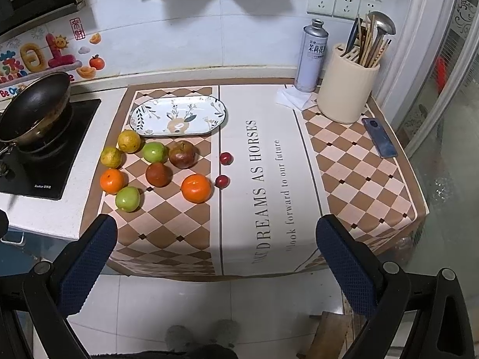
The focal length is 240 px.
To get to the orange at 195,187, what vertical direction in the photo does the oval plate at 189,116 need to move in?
down
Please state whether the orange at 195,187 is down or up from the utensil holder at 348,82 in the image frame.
down
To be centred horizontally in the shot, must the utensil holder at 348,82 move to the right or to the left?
left
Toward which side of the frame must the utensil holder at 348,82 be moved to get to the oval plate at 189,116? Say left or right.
left
